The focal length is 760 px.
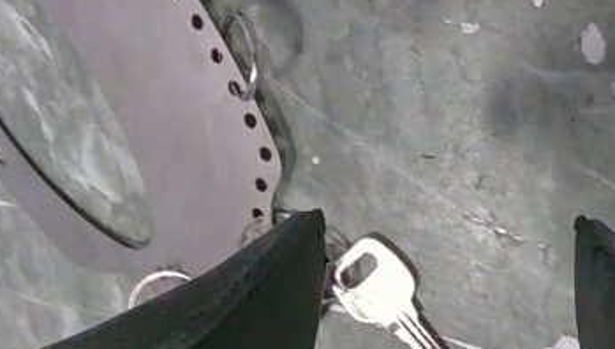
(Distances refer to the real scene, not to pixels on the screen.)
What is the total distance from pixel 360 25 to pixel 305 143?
38 millimetres

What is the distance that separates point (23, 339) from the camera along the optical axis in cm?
31.3

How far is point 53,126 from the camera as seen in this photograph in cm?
26.2

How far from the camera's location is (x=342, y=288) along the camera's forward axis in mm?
215

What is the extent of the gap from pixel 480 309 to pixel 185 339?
117mm

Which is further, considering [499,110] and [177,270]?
[177,270]

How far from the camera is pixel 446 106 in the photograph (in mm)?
178

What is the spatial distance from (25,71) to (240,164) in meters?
0.088

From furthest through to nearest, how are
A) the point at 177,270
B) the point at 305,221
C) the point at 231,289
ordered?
the point at 177,270 → the point at 305,221 → the point at 231,289

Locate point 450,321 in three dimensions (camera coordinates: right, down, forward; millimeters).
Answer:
(38, 39, 198)

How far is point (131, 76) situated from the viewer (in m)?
0.233

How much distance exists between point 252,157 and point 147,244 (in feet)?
0.197

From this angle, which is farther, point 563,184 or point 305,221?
point 563,184

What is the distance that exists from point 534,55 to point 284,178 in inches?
3.21

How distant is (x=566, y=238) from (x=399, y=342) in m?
0.061

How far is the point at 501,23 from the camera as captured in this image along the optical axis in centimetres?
16.3

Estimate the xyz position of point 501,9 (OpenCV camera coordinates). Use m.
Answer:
(0.043, -0.036, 0.162)

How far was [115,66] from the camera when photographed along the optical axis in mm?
236

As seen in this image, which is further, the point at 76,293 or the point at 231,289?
the point at 76,293

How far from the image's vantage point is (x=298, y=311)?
132 millimetres

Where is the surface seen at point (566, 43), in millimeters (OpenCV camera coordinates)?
(55, -28, 156)

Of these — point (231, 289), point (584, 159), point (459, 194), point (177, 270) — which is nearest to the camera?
point (231, 289)

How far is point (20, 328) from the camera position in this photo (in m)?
0.312
